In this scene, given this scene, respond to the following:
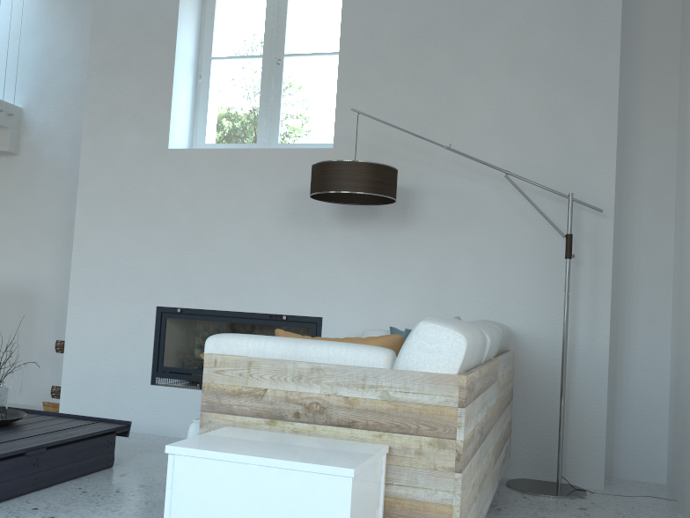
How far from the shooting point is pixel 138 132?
16.7 ft

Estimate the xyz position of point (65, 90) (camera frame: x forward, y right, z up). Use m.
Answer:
(5.90, -2.14, 1.29)

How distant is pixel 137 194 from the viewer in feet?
16.6

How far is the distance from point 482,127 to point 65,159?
3.21m

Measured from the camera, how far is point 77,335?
5.10 meters

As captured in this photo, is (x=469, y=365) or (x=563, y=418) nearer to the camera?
(x=469, y=365)

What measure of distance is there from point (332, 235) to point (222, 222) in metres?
0.73

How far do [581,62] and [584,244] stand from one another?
102cm

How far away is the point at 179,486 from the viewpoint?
1961 millimetres

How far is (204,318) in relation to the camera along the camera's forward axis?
4876 mm

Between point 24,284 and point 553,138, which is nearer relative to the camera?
point 553,138

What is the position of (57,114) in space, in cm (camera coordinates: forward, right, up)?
(590, -220, 111)

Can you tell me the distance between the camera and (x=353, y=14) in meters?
4.75

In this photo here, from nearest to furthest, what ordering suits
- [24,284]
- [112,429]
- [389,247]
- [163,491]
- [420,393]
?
[420,393], [163,491], [112,429], [389,247], [24,284]

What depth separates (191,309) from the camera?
16.1 feet

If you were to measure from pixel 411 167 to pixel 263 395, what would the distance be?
252cm

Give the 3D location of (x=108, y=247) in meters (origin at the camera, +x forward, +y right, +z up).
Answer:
(5.09, -1.56, 0.07)

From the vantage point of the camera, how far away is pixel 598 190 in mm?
4292

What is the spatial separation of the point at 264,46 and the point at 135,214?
1421mm

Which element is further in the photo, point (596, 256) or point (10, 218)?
point (10, 218)

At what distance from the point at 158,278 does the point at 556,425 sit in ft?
8.40

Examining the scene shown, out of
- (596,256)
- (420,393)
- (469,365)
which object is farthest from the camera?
(596,256)

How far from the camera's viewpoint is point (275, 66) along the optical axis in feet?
17.1
